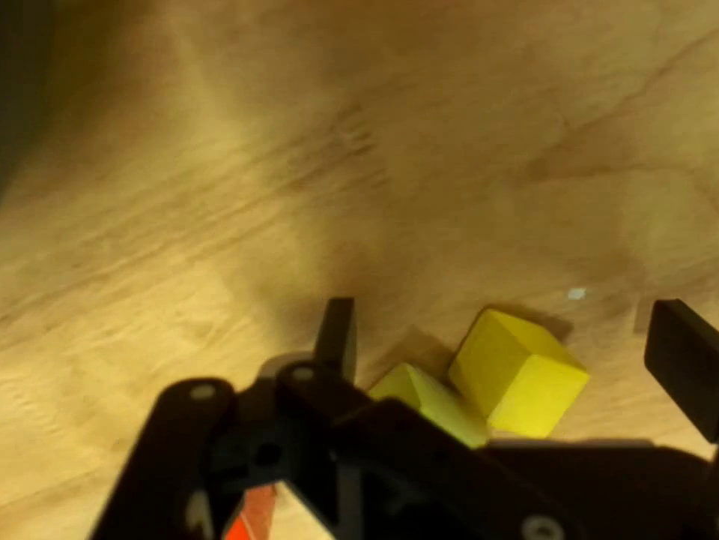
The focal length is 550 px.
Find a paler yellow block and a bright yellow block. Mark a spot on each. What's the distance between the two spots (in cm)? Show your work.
Paler yellow block: at (440, 408), depth ≈ 15.7 cm
Bright yellow block: at (519, 375), depth ≈ 15.0 cm
Offset across the image ≈ 2.4 cm
Depth offset = 15.7 - 15.0 = 0.7 cm
Straight-line distance = sqrt(offset across the image^2 + depth offset^2) = sqrt(2.4^2 + 0.7^2) = 2.5 cm
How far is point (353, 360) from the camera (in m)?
0.145
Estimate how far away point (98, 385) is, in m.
0.169
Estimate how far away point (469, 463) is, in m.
0.081
